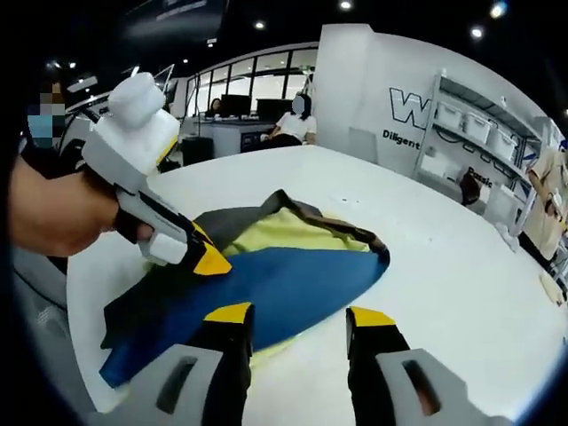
Okay, how far behind the point at [375, 312] does the point at [277, 289] sit? I need it in cm. No need to be exact. Return JSON.

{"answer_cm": 9}

Okay, how far behind the point at [304, 365] does the point at [340, 98] sit? I need it in cm. No need to be exact. Return JSON.

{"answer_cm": 193}

Okay, how far behind the point at [359, 202] does the point at [393, 182] sit? I need it in cm. No need to be exact. Return JSON.

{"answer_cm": 23}

What depth would a depth sensor at the camera report for the point at [438, 280]? I need it in cm. No need to be exact. Return JSON.

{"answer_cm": 24}

